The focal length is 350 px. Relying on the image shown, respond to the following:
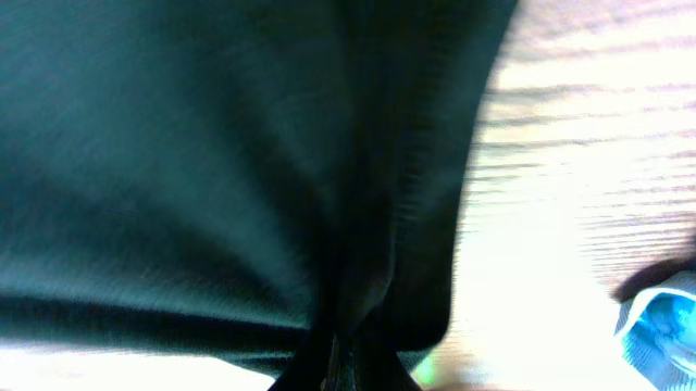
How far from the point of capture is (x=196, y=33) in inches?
3.03

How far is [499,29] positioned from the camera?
0.253ft

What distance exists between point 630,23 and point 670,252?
0.115 meters

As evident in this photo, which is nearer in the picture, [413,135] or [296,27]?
[296,27]

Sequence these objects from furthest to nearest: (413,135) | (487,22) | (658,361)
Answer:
(658,361) → (413,135) → (487,22)

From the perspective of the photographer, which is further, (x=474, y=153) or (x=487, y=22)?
(x=474, y=153)

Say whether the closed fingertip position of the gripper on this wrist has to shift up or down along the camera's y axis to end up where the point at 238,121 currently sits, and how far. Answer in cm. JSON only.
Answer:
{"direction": "up", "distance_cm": 5.4}

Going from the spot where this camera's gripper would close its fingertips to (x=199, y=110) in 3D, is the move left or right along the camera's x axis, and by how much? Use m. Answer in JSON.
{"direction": "left", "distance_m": 0.038}

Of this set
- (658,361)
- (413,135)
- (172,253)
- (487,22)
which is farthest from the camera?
(658,361)

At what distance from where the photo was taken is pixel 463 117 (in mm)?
95

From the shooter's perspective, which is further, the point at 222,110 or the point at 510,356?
the point at 510,356

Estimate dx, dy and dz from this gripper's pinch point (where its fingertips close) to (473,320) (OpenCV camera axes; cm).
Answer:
(7.4, 3.9, 10.8)

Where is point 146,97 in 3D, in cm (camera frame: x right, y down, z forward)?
(-5.0, -2.4, 8.8)

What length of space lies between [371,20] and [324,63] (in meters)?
0.014

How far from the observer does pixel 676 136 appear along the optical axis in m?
0.098

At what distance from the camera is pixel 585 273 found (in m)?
0.159

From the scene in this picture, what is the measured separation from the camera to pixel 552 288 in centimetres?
17.1

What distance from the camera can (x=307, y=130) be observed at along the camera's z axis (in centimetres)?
9.7

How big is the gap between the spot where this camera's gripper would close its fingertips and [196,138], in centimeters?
6.5

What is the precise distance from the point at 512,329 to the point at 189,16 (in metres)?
0.227

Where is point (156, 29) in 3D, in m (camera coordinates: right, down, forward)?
(-0.041, -0.036, 0.076)

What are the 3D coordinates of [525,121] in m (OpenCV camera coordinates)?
(0.050, -0.020, 0.096)

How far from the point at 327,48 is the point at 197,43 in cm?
2.9

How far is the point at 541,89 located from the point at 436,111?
0.026 meters

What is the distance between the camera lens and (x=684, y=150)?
0.335 ft

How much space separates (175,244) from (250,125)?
0.197ft

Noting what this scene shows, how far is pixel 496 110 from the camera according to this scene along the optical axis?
0.307ft
